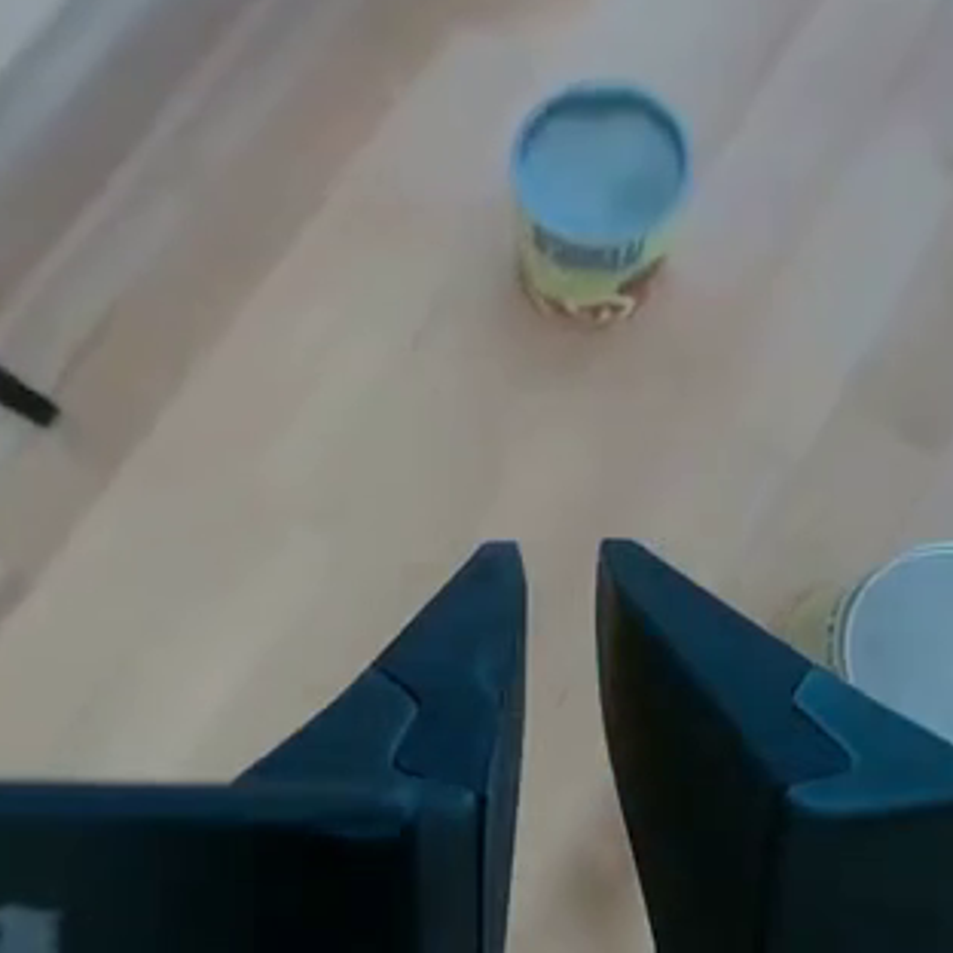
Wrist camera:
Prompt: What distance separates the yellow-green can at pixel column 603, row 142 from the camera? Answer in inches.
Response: 14 inches

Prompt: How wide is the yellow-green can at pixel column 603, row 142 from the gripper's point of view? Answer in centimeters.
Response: 6 centimeters

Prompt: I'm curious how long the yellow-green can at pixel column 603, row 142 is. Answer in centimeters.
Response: 9 centimeters

